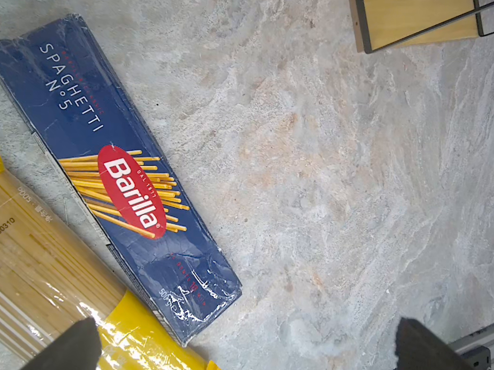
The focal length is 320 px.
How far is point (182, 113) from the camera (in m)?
0.325
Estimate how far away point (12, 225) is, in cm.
23.3
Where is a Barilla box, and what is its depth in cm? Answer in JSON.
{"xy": [60, 80], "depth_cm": 24.5}
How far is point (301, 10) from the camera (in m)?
0.407
